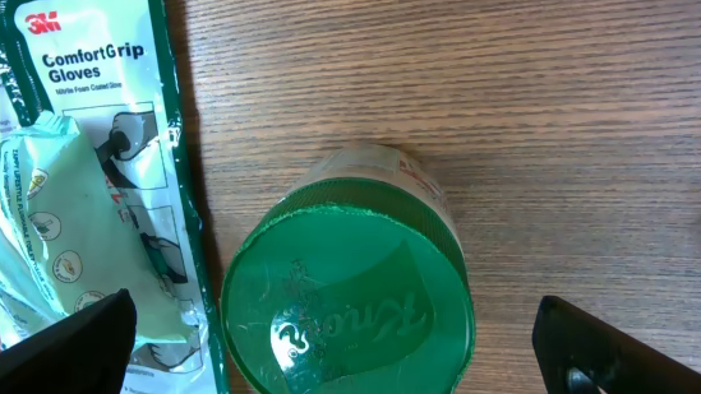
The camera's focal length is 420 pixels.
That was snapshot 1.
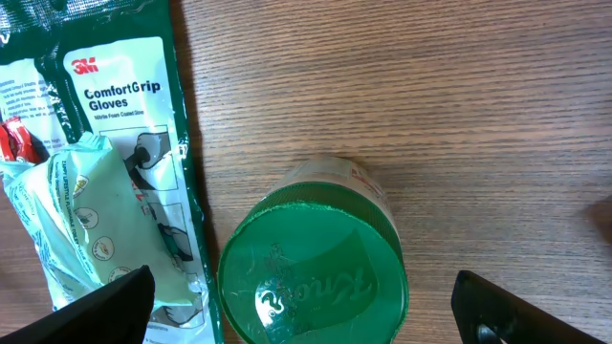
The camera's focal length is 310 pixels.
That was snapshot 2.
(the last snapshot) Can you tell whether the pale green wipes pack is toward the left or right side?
left
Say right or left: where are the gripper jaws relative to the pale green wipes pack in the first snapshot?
right
